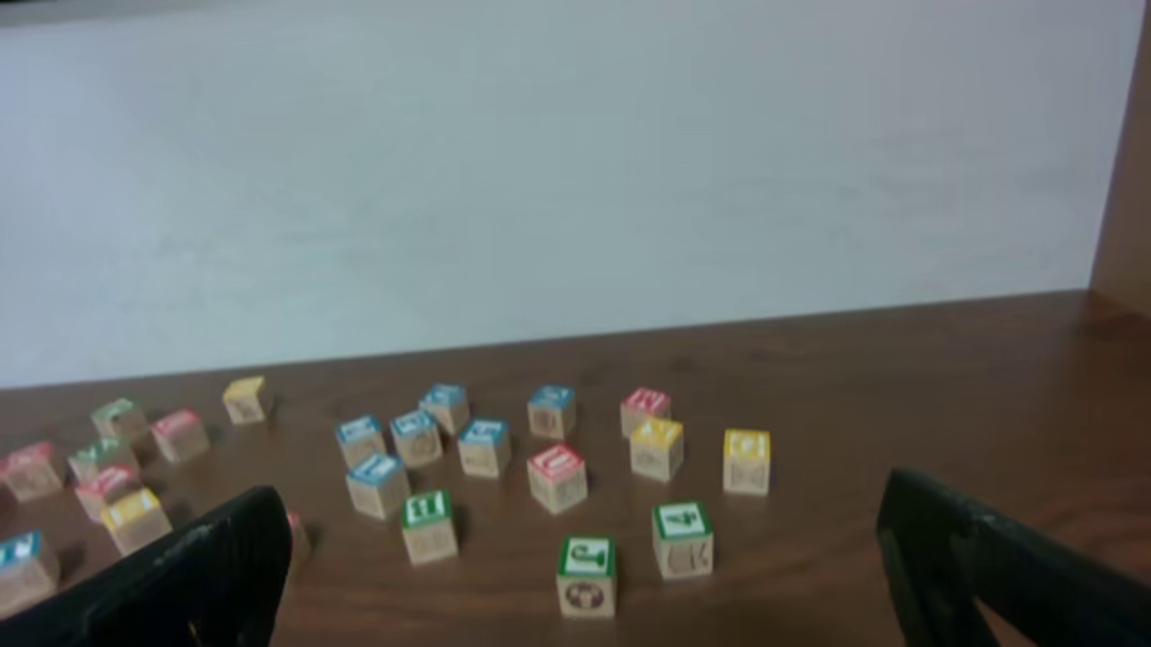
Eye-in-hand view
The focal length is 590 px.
[request] How wide should I open the fingers to get around the white picture cube at 378,477?
[reply] about 4.1 cm
[request] I need the width of the yellow-faced cube at 745,443.
[reply] about 2.9 cm
[request] longest dimension the yellow-faced cube at 745,443
[reply] about 4.2 cm
